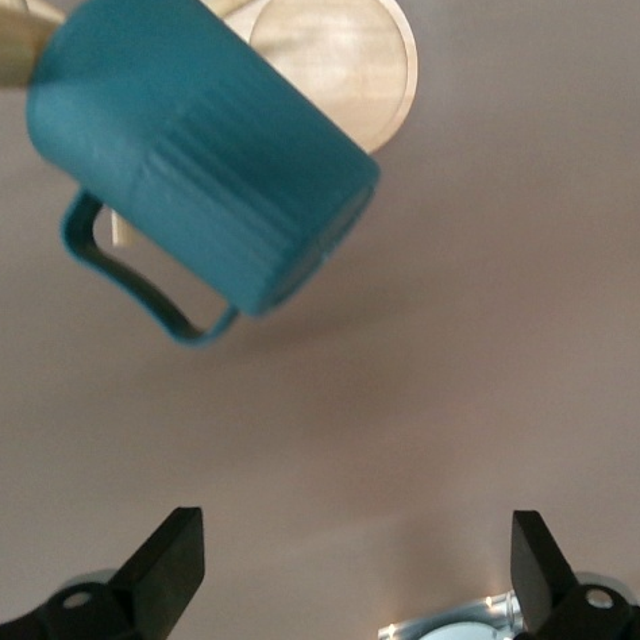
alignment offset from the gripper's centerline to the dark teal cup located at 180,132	5.5 cm left, 12.0 cm up
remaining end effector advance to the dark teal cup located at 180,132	0.5 cm
